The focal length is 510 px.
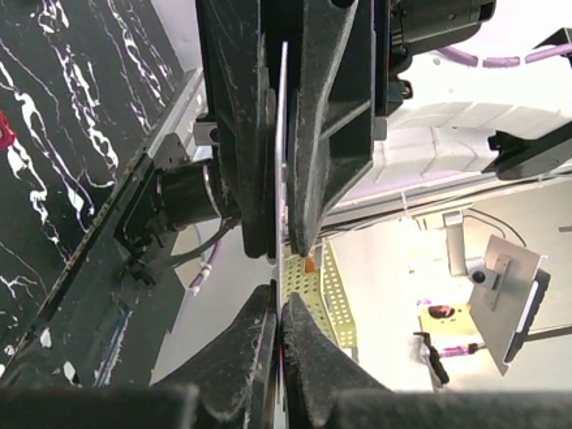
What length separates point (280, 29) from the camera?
0.176 metres

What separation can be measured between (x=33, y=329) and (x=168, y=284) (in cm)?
19.1

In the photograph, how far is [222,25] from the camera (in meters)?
0.158

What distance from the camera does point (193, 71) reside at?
737mm

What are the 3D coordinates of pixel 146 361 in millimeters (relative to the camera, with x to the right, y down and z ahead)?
(-120, 127, 434)

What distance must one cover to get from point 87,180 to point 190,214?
0.118 m

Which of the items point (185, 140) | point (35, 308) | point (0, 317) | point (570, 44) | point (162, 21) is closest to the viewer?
point (0, 317)

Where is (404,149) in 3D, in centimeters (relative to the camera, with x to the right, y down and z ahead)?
(10.9, -6.0, 47.4)

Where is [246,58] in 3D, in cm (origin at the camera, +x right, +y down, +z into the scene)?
(-1.2, -4.6, 15.3)

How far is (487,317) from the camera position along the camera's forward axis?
0.929 meters

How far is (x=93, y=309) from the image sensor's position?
0.387 meters

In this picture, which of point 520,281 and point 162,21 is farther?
point 520,281

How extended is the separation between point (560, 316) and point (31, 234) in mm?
3420

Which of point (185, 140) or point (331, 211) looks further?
point (331, 211)

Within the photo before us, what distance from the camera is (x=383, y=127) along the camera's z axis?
0.209 meters

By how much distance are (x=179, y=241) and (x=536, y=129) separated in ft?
1.186

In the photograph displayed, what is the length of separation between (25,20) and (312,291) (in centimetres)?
56.6

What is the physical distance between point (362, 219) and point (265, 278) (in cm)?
18.7

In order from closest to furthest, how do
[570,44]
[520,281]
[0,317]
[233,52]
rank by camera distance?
[233,52]
[0,317]
[570,44]
[520,281]

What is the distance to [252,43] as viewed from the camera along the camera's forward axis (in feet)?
0.507

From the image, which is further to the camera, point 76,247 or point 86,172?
point 86,172

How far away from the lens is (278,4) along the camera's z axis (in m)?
0.175

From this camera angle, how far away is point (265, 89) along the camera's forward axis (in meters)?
0.154
